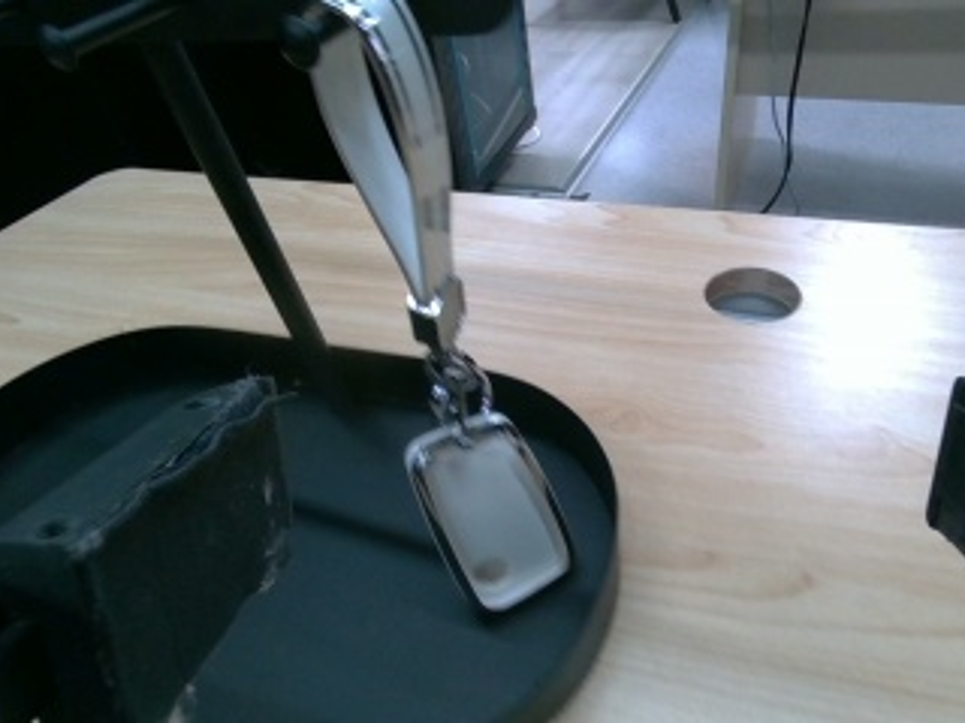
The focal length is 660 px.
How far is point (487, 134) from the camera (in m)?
1.767
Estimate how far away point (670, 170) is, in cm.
183.6
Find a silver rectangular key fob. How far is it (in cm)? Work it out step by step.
Pixel: (490, 507)
Endpoints: (436, 534), (546, 485)
Apparent span = √((546 − 436)² + (534 − 485)²) = 120 px
Physical span ≈ 3.8 cm
Distance = focal length × physical span ÷ apparent span = 660 × 3.8 ÷ 120 = 20.9 cm
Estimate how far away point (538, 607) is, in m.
0.223
